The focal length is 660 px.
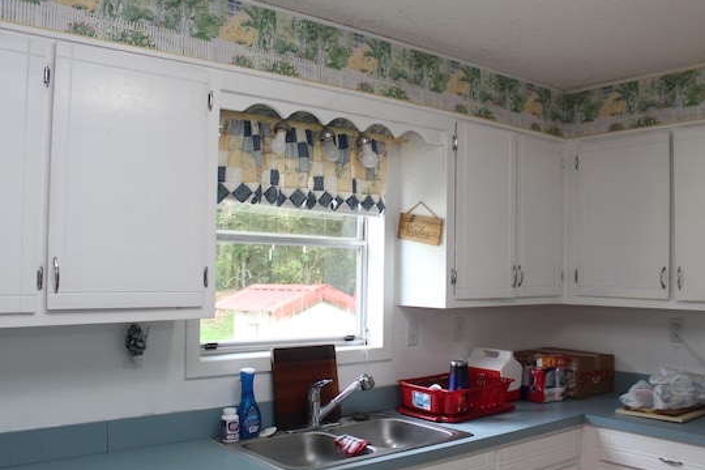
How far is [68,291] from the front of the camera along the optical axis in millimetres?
1856

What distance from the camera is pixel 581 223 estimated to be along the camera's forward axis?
3.40 m

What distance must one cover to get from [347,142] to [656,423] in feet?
5.75

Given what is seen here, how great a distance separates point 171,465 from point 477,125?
1.92m

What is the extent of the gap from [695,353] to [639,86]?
135cm

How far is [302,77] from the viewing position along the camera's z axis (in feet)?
8.37

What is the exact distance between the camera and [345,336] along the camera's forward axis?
297 centimetres

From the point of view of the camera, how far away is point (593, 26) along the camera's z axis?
2.66 metres

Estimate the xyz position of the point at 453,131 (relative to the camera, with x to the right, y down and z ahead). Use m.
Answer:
(0.45, -0.46, 2.93)

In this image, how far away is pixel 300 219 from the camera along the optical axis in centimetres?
285

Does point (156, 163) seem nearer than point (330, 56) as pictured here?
Yes

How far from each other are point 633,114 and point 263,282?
2.06 meters

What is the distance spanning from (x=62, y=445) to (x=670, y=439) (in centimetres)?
228

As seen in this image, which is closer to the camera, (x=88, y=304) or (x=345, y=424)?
(x=88, y=304)

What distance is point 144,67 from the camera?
6.66 feet

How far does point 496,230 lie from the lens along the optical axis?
9.99 ft

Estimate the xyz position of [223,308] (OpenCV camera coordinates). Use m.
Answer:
(-0.51, 0.29, 2.61)

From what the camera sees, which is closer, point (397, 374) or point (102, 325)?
point (102, 325)

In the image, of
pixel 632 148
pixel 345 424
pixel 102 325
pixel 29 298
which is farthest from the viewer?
pixel 632 148

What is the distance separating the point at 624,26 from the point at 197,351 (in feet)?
6.84

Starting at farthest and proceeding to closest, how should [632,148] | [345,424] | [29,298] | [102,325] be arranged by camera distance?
[632,148]
[345,424]
[102,325]
[29,298]

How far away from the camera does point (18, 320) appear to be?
70.6 inches

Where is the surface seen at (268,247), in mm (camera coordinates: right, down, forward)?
(-349, 52, 2746)
